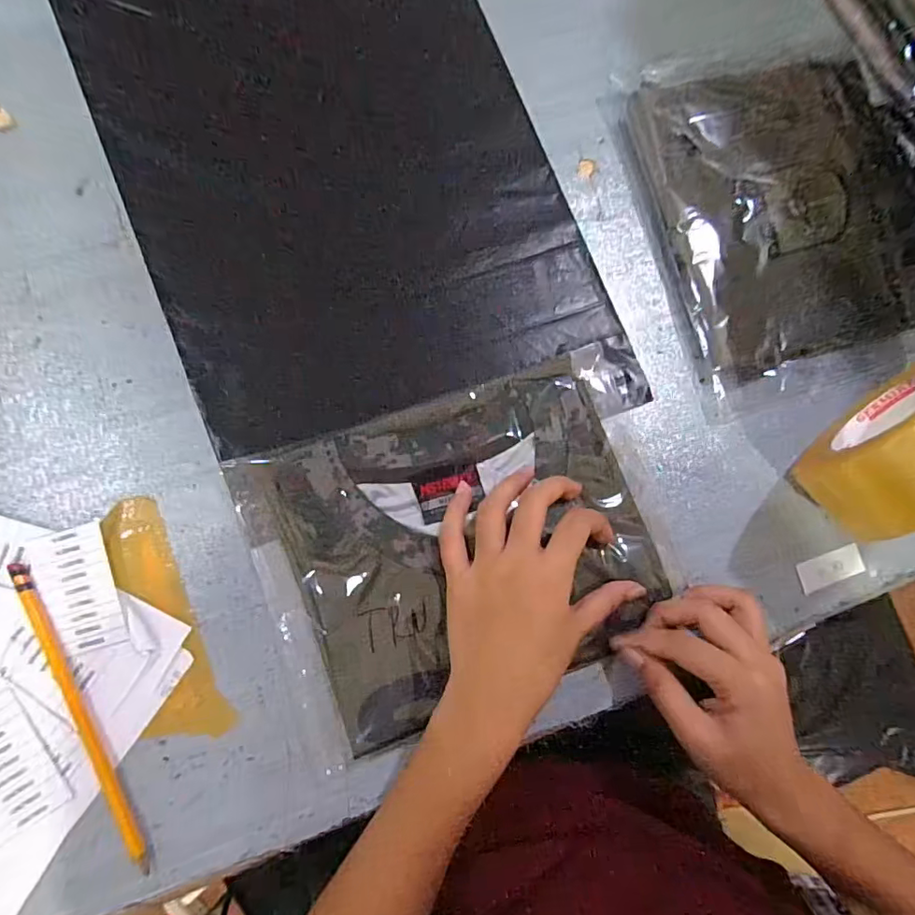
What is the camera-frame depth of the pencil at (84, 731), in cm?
30.0
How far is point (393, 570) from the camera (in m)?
0.323
